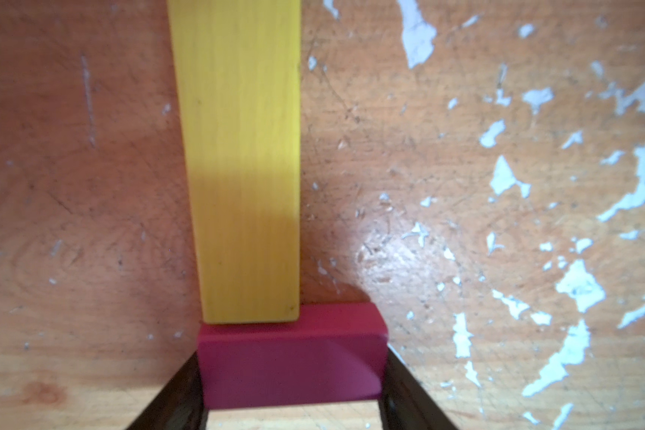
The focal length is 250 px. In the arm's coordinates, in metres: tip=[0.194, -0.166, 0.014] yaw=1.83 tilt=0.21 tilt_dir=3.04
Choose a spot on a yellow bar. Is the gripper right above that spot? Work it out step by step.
Yellow bar: pixel (243, 154)
Where the gripper would land: (291, 358)
Offset right in the picture ~ -0.012 m
Offset up in the picture ~ 0.071 m
Picture right, in the arm's axes = (cos(yaw), sin(yaw)) = (cos(1.83), sin(1.83)) = (-0.256, 0.967)
Picture up, in the arm's axes = (-sin(yaw), cos(yaw)) = (-0.967, -0.256)
Move = offset right * picture right + offset up * picture up = -0.012 * (-0.256, 0.967) + 0.071 * (-0.967, -0.256) = (-0.066, -0.030) m
New position = tip + move = (0.194, -0.166) + (-0.066, -0.030) = (0.128, -0.196) m
Length of the move = sqrt((-0.066)**2 + (-0.030)**2) = 0.072 m
Lined up (within 0.02 m)? 0.072 >= 0.02, so no
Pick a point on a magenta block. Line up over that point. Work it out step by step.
Magenta block: pixel (289, 359)
Where the gripper would land: (291, 358)
Offset right in the picture ~ -0.002 m
Offset up in the picture ~ 0.013 m
Picture right, in the arm's axes = (cos(yaw), sin(yaw)) = (cos(1.83), sin(1.83)) = (-0.256, 0.967)
Picture up, in the arm's axes = (-sin(yaw), cos(yaw)) = (-0.967, -0.256)
Move = offset right * picture right + offset up * picture up = -0.002 * (-0.256, 0.967) + 0.013 * (-0.967, -0.256) = (-0.012, -0.005) m
New position = tip + move = (0.194, -0.166) + (-0.012, -0.005) = (0.182, -0.171) m
Length of the move = sqrt((-0.012)**2 + (-0.005)**2) = 0.013 m
Lined up already (within 0.02 m)? 0.013 < 0.02, so yes
